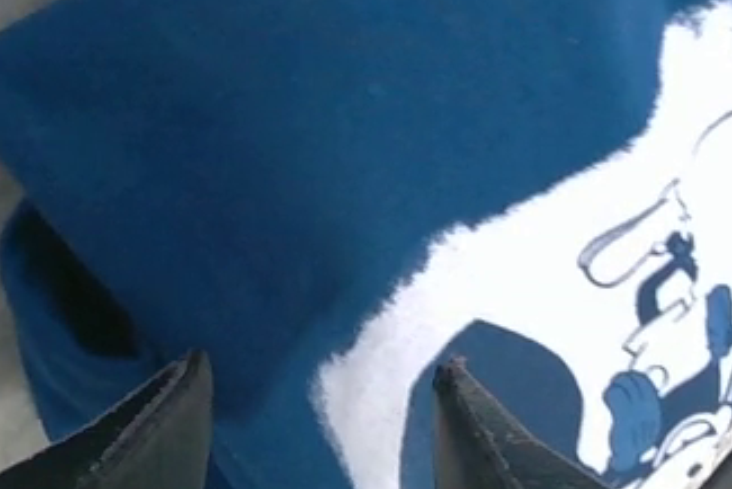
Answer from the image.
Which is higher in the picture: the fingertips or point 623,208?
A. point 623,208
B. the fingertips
A
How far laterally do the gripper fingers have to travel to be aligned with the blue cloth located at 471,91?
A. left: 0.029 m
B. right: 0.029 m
B
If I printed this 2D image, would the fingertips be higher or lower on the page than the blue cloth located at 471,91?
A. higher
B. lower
B
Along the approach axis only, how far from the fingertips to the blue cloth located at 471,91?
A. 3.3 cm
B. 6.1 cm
B
